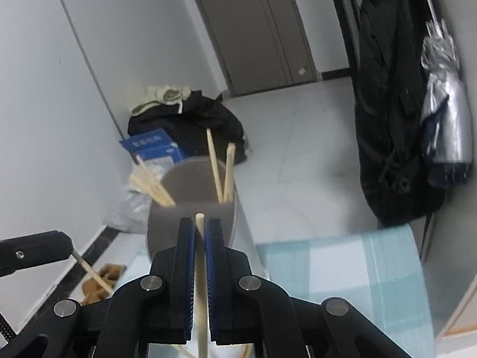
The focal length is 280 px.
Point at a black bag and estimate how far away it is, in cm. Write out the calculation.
Position in the image: (201, 112)
Opposite edges: (150, 108), (244, 140)
Size in the image = √((244 - 150)² + (140 - 108)²) = 99 px
Actual size ≈ 51.7 cm
Depth = focal length × actual size / size in the image = 280 × 51.7 / 99 = 146.2 cm
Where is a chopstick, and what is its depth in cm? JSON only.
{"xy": [216, 176], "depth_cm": 29.6}
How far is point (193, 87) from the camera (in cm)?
224.4
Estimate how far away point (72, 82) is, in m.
1.206
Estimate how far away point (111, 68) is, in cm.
144.9
